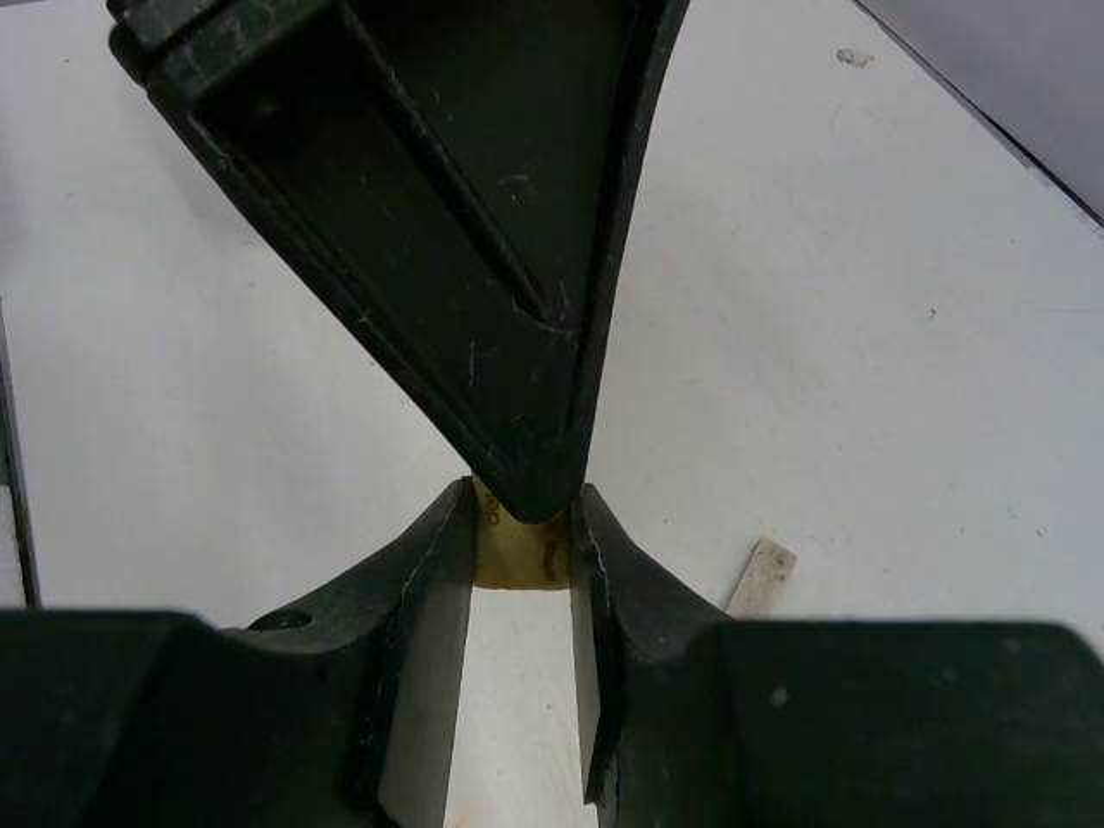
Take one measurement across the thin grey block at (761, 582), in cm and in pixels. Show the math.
Actual size ≈ 2.1 cm
Edge pixels: (742, 573), (781, 592)
Size in the image = √((781 - 742)² + (592 - 573)²) = 43 px
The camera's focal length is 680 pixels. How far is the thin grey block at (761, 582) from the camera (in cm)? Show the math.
Depth = focal length × actual size / size in the image = 680 × 2.1 / 43 = 33.2 cm
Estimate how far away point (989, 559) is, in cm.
36.3
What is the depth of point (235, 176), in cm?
7.8
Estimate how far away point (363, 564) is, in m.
0.096
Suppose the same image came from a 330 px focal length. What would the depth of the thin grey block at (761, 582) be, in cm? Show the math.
Depth = focal length × actual size / size in the image = 330 × 2.1 / 43 = 16.1 cm
